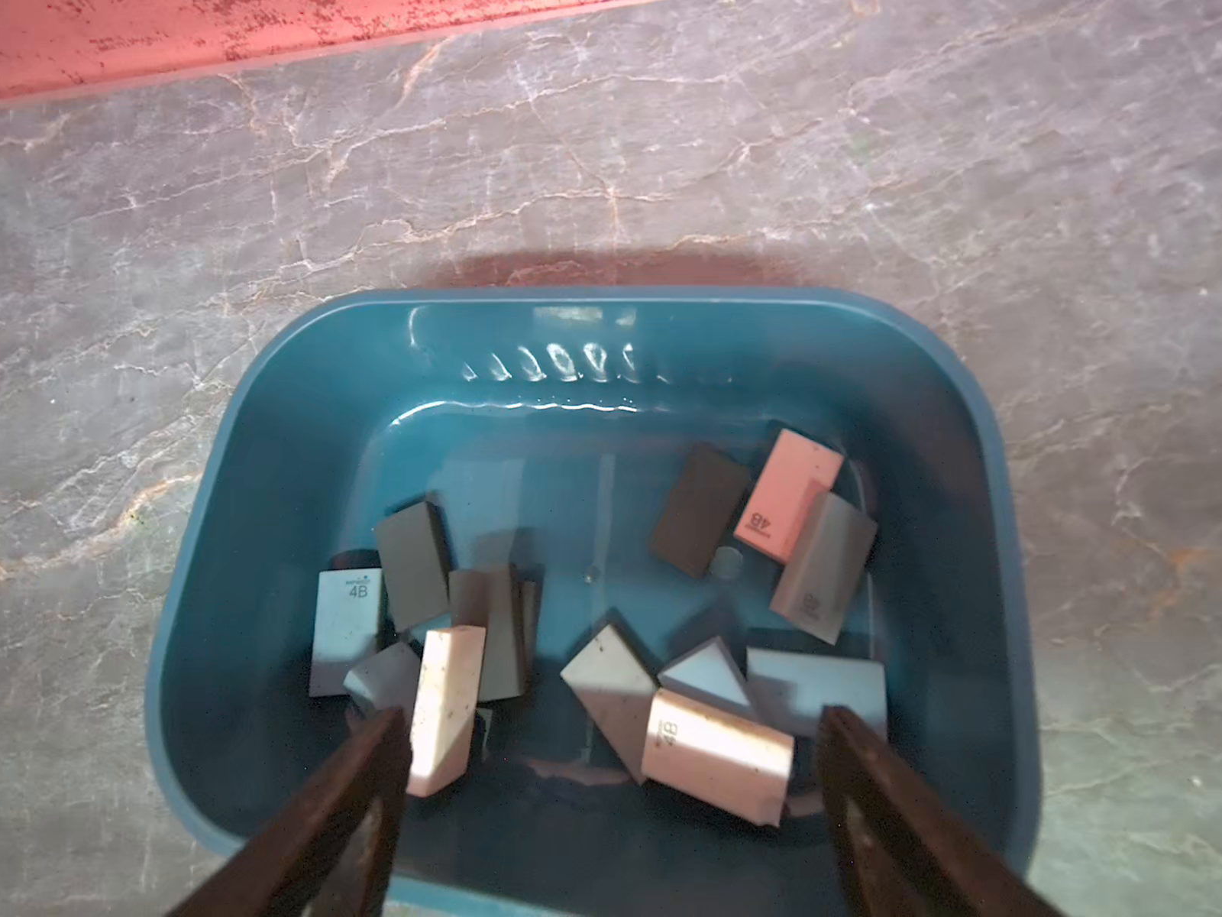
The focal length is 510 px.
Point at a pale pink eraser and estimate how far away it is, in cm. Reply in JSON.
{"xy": [801, 466], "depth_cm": 19.7}
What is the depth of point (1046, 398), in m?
0.201
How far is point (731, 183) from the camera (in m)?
0.252
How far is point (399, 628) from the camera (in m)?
0.205
